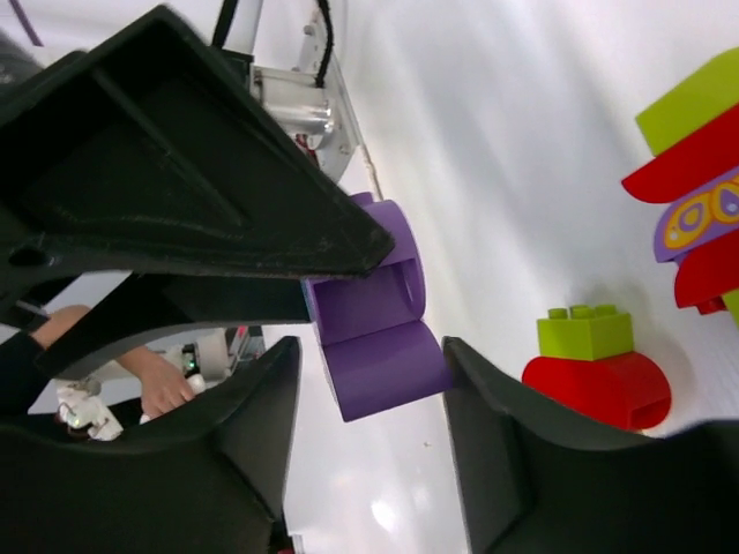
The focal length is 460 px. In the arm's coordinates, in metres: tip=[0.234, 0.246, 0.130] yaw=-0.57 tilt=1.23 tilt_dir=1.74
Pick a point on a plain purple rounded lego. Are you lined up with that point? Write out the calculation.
Plain purple rounded lego: pixel (390, 368)
Going straight down, the gripper lands at: (622, 315)
Gap right in the picture ≈ 0.024 m, after correcting for the viewing angle (in raw pixels, the point is left of the landing spot)
Gap up in the picture ≈ 0.000 m
Picture right, in the arm's axes = (cos(yaw), sin(yaw)) = (cos(-0.57), sin(-0.57)) = (0.842, -0.540)
Picture up, in the arm's axes = (-sin(yaw), cos(yaw)) = (0.540, 0.842)
Move = gap right · picture right + gap up · picture up = 0.024 · (0.842, -0.540) + 0.000 · (0.540, 0.842) = (0.020, -0.013) m
Target = tip + move = (0.234, 0.246) + (0.020, -0.013) = (0.254, 0.233) m
Length of the move = √(0.020² + (-0.013)²) = 0.024 m
Lined up (within 0.02 m)? 0.024 ≥ 0.02, so no
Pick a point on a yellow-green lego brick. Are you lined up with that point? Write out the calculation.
Yellow-green lego brick: pixel (586, 334)
Going straight down, the gripper lands at: (622, 315)
Gap right in the picture ≈ -0.007 m
Gap up in the picture ≈ -0.008 m
Picture right, in the arm's axes = (cos(yaw), sin(yaw)) = (cos(-0.57), sin(-0.57)) = (0.842, -0.540)
Picture up, in the arm's axes = (-sin(yaw), cos(yaw)) = (0.540, 0.842)
Move = gap right · picture right + gap up · picture up = -0.007 · (0.842, -0.540) + (-0.008) · (0.540, 0.842) = (-0.010, -0.003) m
Target = tip + move = (0.234, 0.246) + (-0.010, -0.003) = (0.224, 0.243) m
Length of the move = √((-0.010)² + (-0.003)²) = 0.010 m
Lined up (within 0.02 m)? 0.010 < 0.02, so yes
